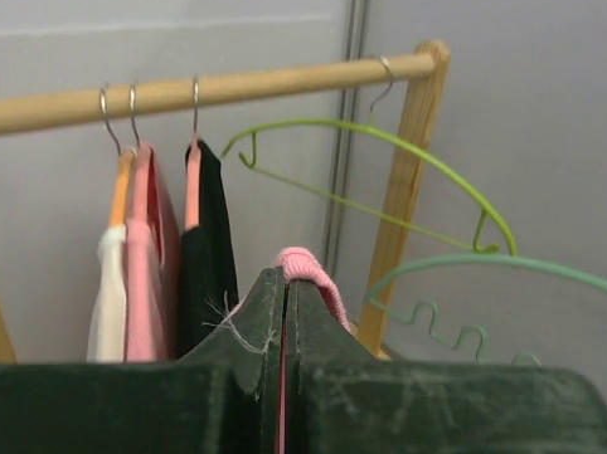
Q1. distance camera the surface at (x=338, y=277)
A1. Approximately 44.5 inches.

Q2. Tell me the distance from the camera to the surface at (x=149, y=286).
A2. I'd say 14.3 inches.

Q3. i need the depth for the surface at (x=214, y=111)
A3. That's 29.7 inches.

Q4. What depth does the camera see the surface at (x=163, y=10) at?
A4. 25.0 inches from the camera.

